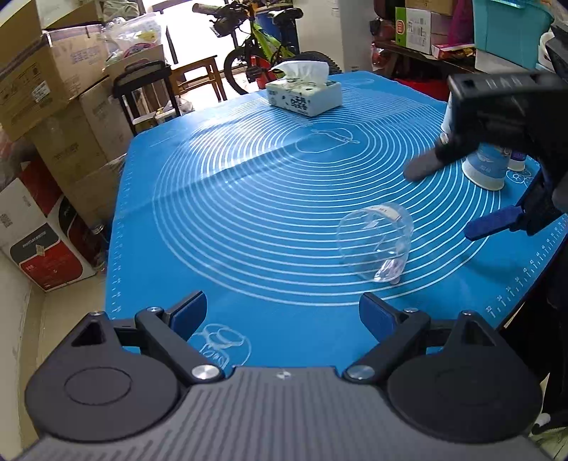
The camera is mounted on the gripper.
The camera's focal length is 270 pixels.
Which one is closer to the lens, the spot at 373,270 or the spot at 190,66, in this image? the spot at 373,270
The tissue box — depth? about 0.427 meters
What's the spatial distance between the spot at 326,222 and the spot at 124,184? about 0.359 meters
Give a pixel on the blue mat, and its distance along the optical axis in m. 249,199, 0.318 meters
What is the distance between the camera and the scale? This photo doesn't show any scale.
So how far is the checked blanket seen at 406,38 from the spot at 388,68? I can't answer that: there isn't a checked blanket in the photo.
